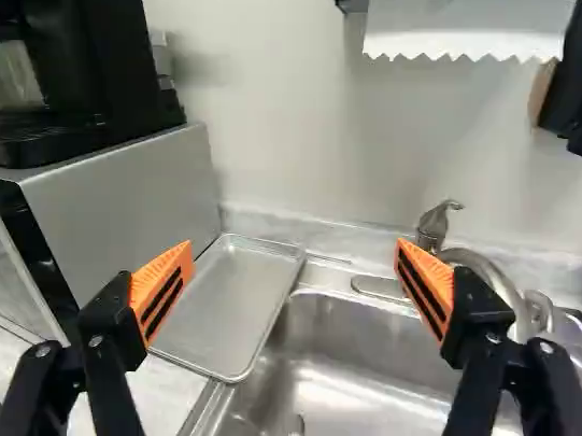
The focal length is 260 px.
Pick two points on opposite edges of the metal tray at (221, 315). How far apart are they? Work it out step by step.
Physical size ≈ 30.9 cm
Opposite edges: (195, 370), (259, 240)
Size in the image = √((259 - 195)² + (370 - 240)²) = 145 px
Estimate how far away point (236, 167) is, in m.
0.653
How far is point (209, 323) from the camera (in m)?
0.461
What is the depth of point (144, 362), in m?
0.404
